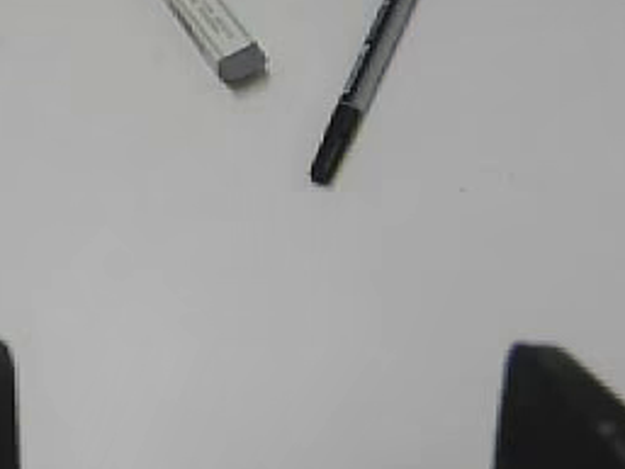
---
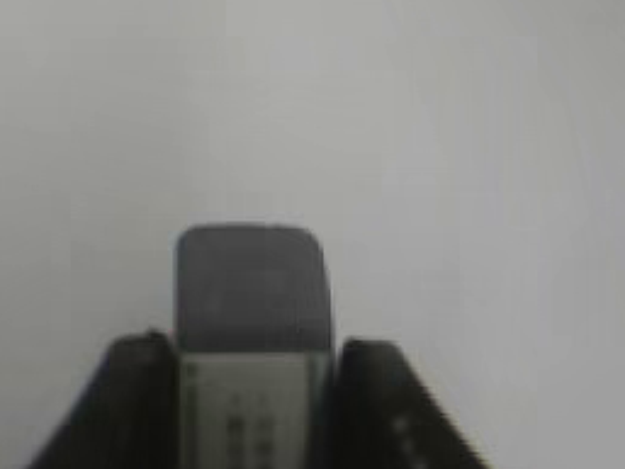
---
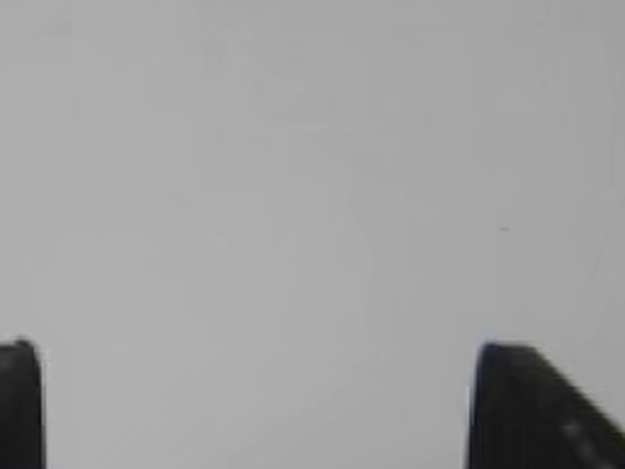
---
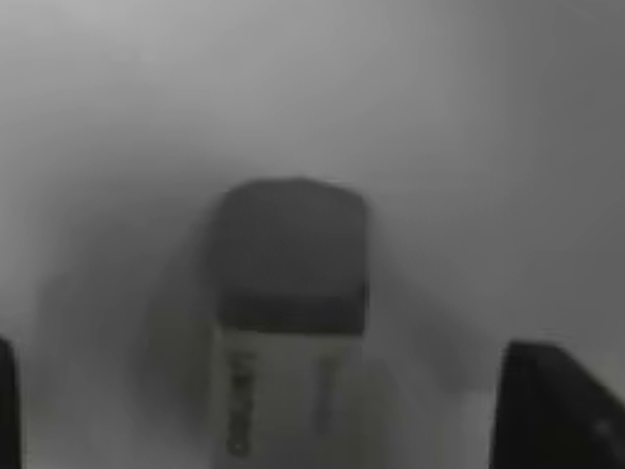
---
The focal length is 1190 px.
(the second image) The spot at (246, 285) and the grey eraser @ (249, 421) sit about 12 mm from each other.
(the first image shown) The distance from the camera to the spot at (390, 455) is 349 mm.
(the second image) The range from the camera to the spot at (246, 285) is 108 mm.
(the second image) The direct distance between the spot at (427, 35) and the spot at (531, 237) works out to 51 mm.
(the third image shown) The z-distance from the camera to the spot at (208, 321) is 366 mm.
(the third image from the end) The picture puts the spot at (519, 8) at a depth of 281 mm.
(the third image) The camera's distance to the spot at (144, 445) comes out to 346 mm.
